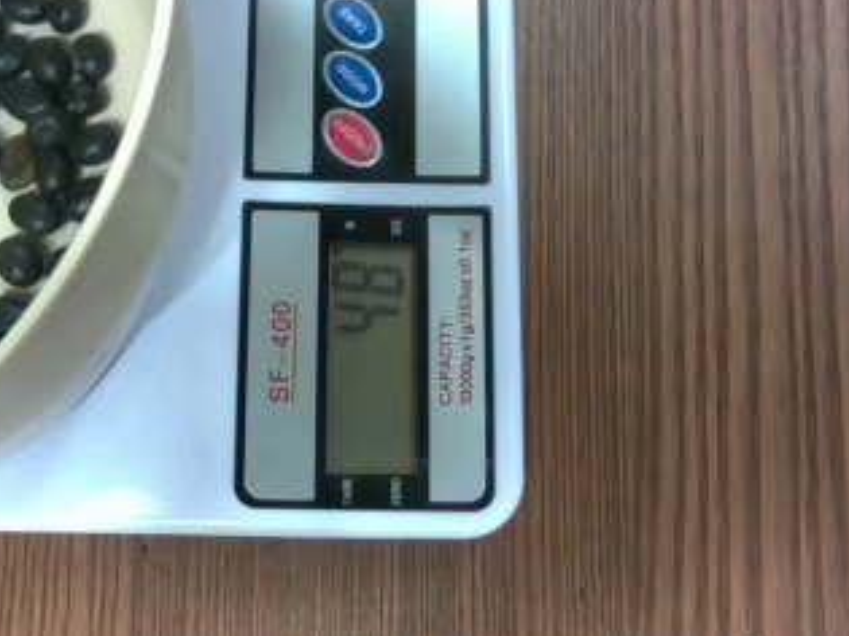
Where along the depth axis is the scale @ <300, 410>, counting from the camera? 19.1 cm.
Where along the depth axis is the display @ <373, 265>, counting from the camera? 19.6 cm.
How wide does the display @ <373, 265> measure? Just about 2.0 cm.
